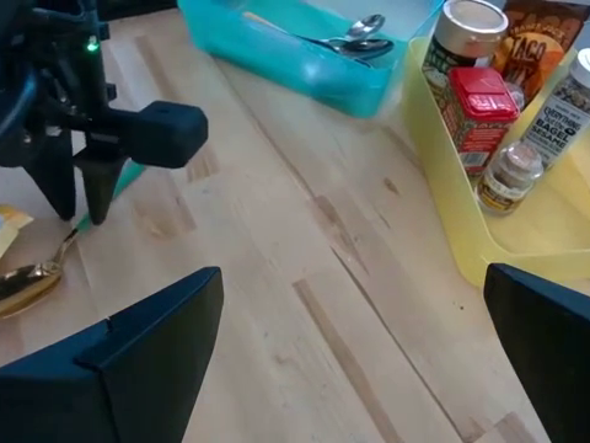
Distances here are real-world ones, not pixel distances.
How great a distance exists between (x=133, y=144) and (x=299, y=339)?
0.172 m

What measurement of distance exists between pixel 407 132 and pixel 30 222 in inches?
13.37

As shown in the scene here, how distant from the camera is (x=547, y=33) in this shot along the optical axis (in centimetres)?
35.5

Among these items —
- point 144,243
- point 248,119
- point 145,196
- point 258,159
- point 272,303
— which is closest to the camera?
point 272,303

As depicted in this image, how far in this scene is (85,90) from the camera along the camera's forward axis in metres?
0.259

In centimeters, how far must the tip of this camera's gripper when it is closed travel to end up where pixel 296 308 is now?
19.8

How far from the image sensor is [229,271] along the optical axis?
315 millimetres

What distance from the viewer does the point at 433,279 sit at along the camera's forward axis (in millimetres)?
315

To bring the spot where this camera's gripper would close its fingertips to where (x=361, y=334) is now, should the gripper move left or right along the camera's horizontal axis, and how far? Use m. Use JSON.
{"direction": "right", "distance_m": 0.029}

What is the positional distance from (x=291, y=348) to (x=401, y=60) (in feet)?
0.987

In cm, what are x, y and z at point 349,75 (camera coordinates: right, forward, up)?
(5.4, 39.4, 14.4)

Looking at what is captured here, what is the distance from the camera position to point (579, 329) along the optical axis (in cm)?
7.4

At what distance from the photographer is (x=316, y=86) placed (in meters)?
0.422

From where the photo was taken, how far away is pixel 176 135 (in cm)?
26.3

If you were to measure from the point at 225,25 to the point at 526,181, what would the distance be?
0.339 m

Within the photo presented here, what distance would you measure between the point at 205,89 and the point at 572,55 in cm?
38.2

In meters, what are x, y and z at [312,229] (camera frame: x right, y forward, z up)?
(0.015, 0.339, -0.007)

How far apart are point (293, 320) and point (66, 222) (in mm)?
198

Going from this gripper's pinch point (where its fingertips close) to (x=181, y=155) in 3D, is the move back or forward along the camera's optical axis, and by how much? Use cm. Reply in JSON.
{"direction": "forward", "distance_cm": 16.0}

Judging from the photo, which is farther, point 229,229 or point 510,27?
point 510,27

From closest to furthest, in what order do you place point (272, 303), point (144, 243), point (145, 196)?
point (272, 303), point (144, 243), point (145, 196)

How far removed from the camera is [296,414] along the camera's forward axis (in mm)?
259

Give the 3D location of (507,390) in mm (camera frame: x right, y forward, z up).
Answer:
(147, 267, -117)

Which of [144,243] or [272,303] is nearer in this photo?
[272,303]

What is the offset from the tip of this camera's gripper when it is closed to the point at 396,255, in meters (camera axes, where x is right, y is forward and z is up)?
(0.064, 0.219, -0.010)

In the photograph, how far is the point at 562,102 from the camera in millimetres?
333

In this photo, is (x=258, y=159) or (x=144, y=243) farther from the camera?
(x=258, y=159)
